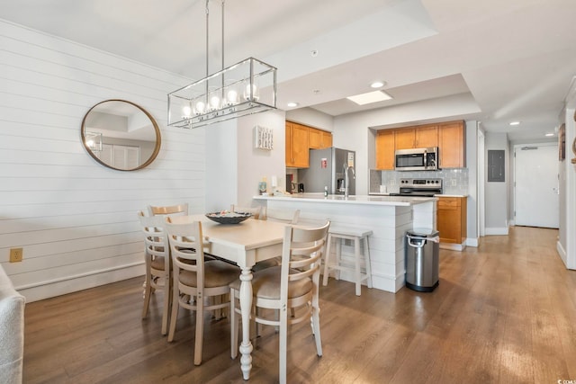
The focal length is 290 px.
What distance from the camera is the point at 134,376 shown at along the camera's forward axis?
5.53ft

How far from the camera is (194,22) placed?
8.64 feet

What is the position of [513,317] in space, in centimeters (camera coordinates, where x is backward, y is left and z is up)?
(-241, -189, -106)

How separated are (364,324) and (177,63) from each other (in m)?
3.47

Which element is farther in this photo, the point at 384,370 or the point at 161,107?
the point at 161,107

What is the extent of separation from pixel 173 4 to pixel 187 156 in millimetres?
1959

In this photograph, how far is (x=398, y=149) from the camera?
5.74 metres

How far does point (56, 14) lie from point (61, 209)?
1.81 metres

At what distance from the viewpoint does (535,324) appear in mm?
2303

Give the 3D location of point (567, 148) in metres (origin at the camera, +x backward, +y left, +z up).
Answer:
(-3.82, -3.71, 0.57)

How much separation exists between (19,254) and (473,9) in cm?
426

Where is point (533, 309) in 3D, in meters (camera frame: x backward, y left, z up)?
(-2.57, -2.19, -1.05)

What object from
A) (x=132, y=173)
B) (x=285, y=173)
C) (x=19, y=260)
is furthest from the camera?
(x=285, y=173)

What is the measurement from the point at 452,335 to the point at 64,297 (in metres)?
3.54

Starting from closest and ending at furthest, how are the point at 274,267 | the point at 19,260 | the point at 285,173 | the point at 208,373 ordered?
the point at 208,373 → the point at 274,267 → the point at 19,260 → the point at 285,173

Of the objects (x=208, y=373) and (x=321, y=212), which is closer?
(x=208, y=373)

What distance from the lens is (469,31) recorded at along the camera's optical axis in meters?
2.17

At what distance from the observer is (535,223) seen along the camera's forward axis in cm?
730

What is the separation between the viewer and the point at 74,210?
3023 millimetres

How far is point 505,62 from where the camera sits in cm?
268

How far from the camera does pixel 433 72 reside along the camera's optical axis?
290 centimetres

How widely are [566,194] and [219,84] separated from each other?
4890 mm
